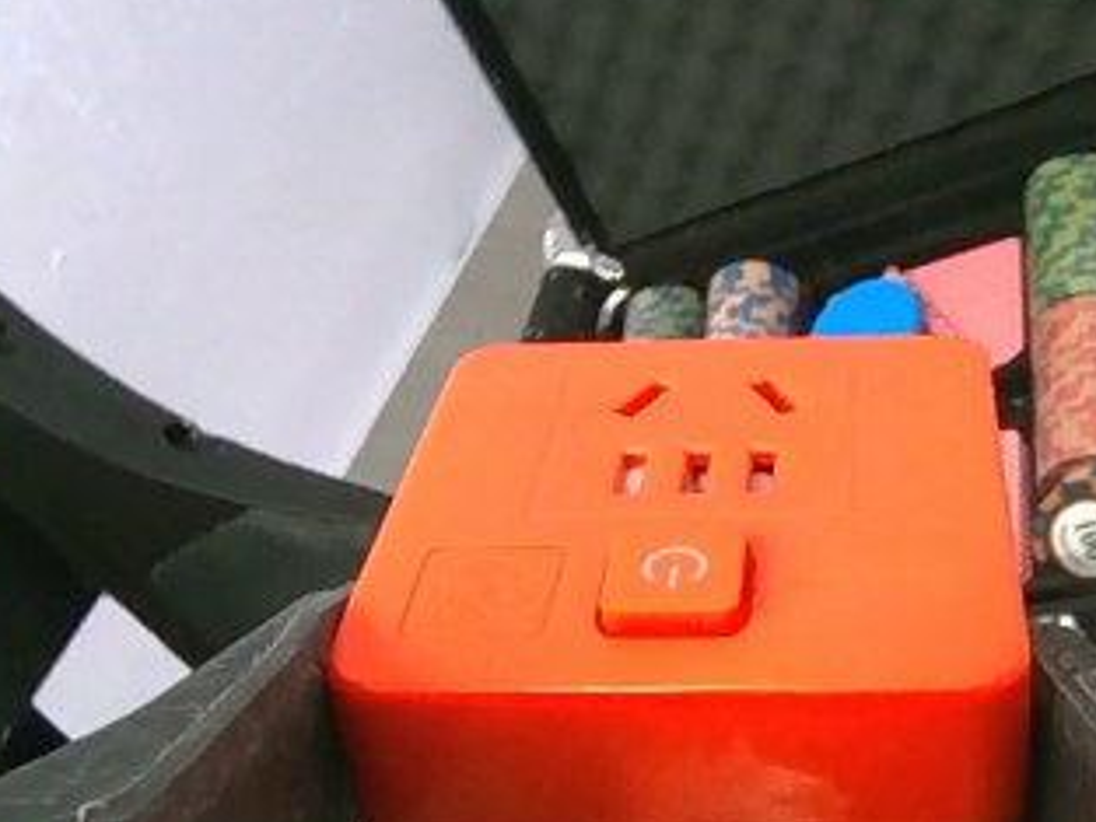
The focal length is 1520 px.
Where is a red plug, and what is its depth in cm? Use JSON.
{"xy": [684, 634], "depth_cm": 12.5}
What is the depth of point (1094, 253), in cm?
54.1
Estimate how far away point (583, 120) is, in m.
0.662
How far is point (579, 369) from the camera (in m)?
0.161
